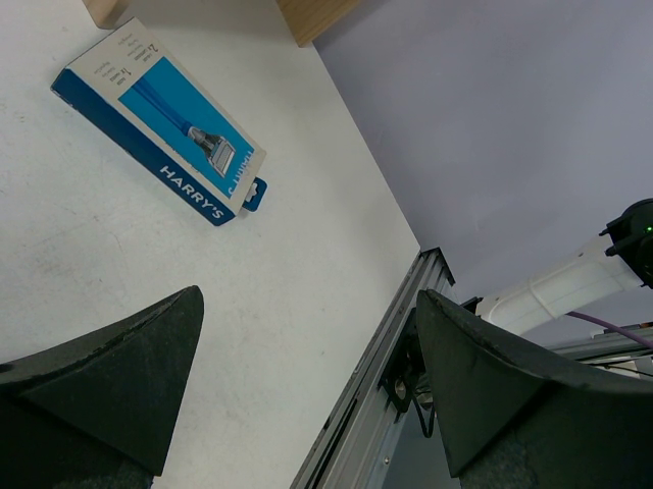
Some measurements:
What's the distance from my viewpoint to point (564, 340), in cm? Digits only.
81.3
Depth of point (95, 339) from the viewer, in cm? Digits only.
9.3
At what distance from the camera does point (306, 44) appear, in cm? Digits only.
70.7
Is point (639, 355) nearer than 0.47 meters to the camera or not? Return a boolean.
False
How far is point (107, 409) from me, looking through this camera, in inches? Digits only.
3.3
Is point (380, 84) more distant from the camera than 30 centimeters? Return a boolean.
True
